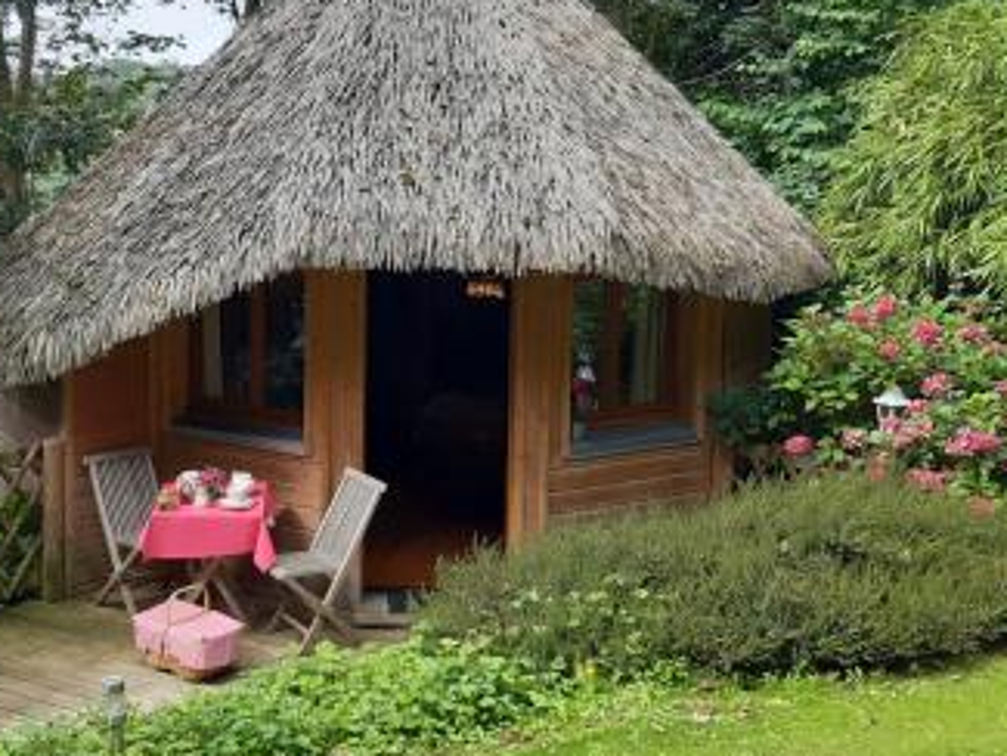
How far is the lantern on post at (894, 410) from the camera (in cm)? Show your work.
Endpoints: (905, 393), (877, 427)
True size ≈ 27.1 cm
Size in the image = √((905 − 877)² + (427 − 393)²) = 44 px
Focal length ≈ 1350 px
Distance = focal length × true size / size in the image = 1350 × 27.1 / 44 = 831.5 cm
